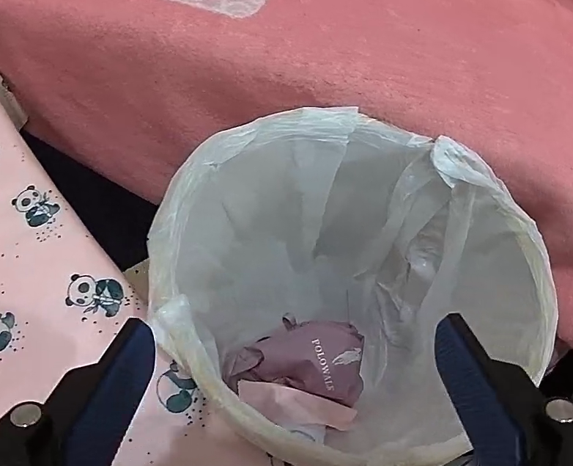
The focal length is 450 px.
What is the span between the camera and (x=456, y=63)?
0.341 meters

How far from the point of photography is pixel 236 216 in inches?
13.76

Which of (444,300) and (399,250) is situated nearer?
(444,300)

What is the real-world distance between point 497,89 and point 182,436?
33.7 cm

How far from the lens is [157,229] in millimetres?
241

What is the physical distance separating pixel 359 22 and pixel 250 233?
0.204 metres

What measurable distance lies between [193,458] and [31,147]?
0.485m

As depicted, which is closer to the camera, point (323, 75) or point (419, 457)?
point (419, 457)

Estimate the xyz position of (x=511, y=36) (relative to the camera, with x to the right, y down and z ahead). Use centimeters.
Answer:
(22.4, -19.2, 37.8)

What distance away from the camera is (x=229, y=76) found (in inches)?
12.96

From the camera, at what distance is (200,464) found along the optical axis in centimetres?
19.7

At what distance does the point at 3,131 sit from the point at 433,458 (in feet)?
1.182

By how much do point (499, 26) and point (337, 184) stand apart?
24.3 centimetres

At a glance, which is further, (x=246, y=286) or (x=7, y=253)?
(x=246, y=286)

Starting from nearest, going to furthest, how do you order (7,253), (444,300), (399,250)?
(7,253) → (444,300) → (399,250)

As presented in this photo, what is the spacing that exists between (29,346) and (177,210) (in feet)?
0.381

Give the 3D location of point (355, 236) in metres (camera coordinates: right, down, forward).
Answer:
(0.062, 0.003, 0.399)

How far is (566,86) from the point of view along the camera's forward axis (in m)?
0.349

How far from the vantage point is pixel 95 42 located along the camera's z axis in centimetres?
34.6

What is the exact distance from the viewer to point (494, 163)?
0.300 m

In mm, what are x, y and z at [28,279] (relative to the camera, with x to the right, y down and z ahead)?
(-152, 30, 236)

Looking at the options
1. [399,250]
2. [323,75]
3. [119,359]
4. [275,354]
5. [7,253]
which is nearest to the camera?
[119,359]

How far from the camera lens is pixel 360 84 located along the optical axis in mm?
309
